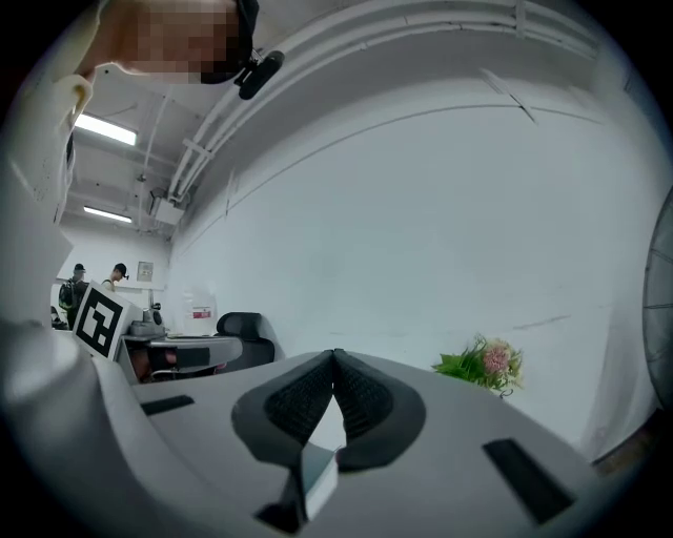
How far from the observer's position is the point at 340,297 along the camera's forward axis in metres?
0.670

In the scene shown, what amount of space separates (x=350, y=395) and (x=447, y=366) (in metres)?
0.444

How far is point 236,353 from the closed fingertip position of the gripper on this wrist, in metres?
0.128

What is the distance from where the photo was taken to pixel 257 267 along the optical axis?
0.971 metres

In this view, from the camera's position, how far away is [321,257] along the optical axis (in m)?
0.743

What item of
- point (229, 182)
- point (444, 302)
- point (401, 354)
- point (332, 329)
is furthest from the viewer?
point (229, 182)

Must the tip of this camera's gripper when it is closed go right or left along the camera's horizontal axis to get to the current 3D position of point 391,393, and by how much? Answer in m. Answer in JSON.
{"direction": "right", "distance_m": 0.030}

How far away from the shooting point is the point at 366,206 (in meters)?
0.665

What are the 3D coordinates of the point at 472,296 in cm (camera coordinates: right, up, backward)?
(45.7, -8.3, -43.4)

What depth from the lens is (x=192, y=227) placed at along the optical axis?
2065 mm

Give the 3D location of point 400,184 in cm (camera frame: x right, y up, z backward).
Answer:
(27.2, 37.5, -60.0)

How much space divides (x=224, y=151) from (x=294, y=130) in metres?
1.880

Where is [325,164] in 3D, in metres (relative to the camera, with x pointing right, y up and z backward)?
(-0.063, 0.627, -0.818)

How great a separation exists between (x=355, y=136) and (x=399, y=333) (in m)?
1.034

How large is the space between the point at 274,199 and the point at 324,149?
457 mm

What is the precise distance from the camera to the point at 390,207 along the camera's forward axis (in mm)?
612

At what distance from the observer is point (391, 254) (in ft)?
1.936

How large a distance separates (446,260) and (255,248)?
1.084m

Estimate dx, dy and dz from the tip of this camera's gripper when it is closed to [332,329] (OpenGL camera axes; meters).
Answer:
(-0.008, -0.195, -0.559)

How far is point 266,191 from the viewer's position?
1.057 meters

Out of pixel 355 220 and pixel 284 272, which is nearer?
pixel 355 220

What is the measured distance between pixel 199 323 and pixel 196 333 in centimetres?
10.2

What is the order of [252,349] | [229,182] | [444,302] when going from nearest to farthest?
[444,302], [252,349], [229,182]

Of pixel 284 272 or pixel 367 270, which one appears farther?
pixel 284 272

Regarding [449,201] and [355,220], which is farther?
[355,220]

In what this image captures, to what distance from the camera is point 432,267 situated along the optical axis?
51.2cm

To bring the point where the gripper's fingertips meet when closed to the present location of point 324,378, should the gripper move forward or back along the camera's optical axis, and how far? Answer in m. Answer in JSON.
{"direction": "back", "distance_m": 0.020}
